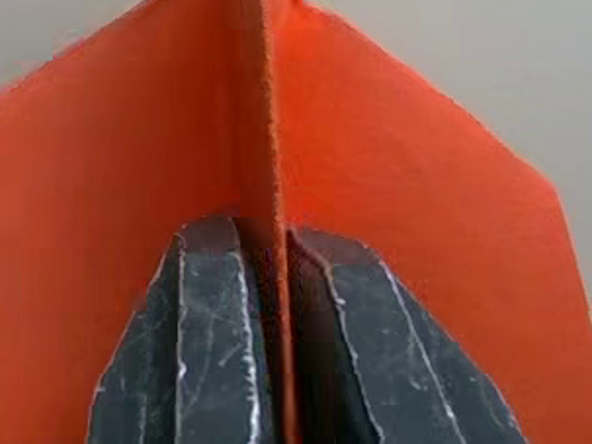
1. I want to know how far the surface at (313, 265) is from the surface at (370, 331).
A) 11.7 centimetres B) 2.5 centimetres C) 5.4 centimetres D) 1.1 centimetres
D
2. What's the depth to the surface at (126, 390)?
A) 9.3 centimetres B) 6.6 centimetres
B
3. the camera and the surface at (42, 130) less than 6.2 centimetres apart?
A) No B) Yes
A
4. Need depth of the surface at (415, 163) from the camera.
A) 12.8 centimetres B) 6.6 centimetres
A
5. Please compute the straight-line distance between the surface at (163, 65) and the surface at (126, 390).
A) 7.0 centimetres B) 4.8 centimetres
A
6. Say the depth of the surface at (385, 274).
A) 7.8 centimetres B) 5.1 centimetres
A
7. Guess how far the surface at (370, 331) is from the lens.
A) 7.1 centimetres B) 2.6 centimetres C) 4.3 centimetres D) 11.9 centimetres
A
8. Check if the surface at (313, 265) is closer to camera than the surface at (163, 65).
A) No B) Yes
B
